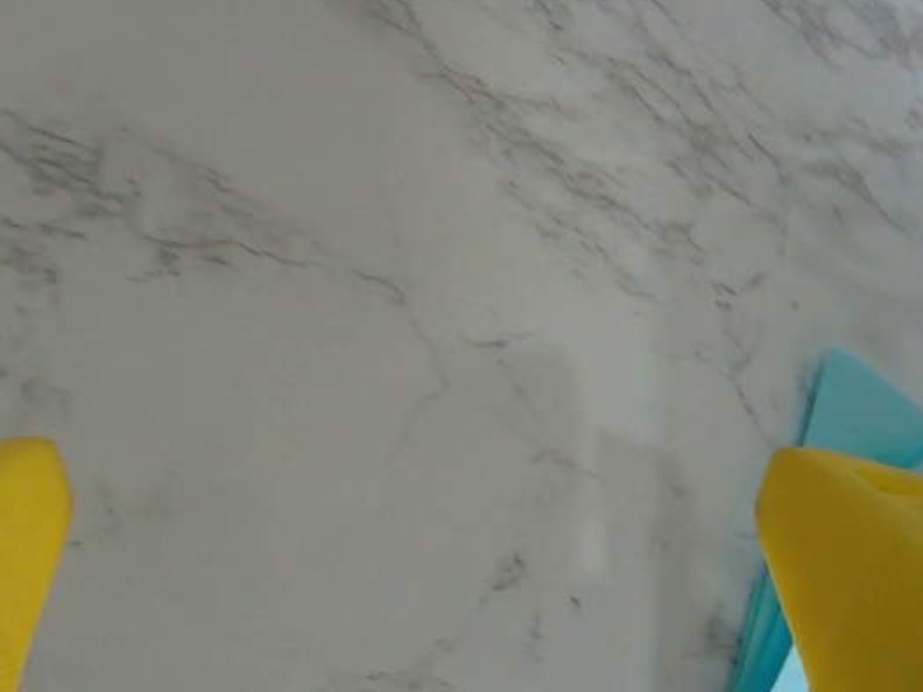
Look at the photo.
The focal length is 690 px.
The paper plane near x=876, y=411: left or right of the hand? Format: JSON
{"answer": "right"}
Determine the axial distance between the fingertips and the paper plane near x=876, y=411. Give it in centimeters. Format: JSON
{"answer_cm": 15}
